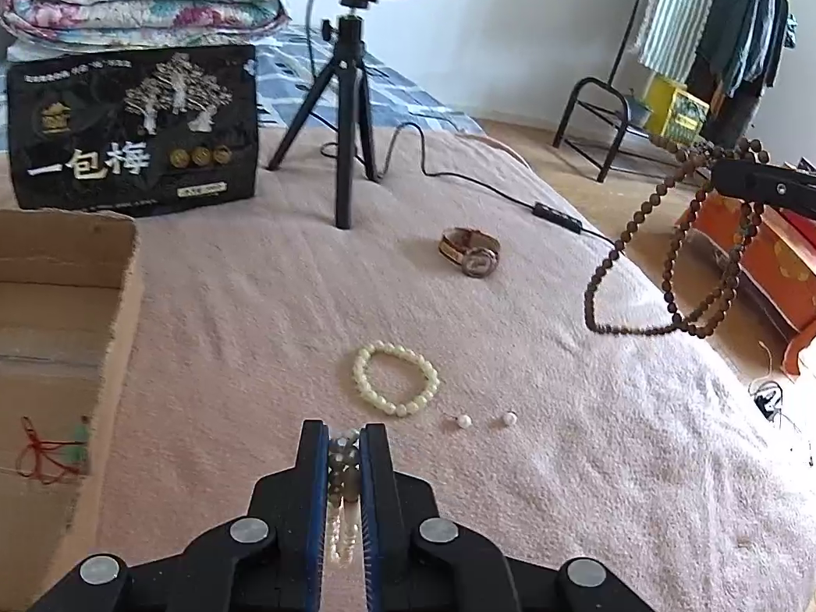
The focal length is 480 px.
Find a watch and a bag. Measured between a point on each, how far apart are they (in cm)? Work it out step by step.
Watch: at (472, 252), depth ≈ 42.9 cm
Bag: at (133, 128), depth ≈ 37.8 cm
Offset in the image plane ≈ 32.5 cm
Depth offset = 42.9 − 37.8 = 5.1 cm
Distance = √(offset in the image plane² + depth offset²) = √(32.5² + 5.1²) = 32.9 cm
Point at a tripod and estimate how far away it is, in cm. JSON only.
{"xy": [347, 89], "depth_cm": 42.0}
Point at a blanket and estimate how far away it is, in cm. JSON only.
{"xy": [221, 307], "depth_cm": 34.4}
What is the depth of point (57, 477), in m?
0.216
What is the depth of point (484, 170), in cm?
63.8
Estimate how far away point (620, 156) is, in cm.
209.6
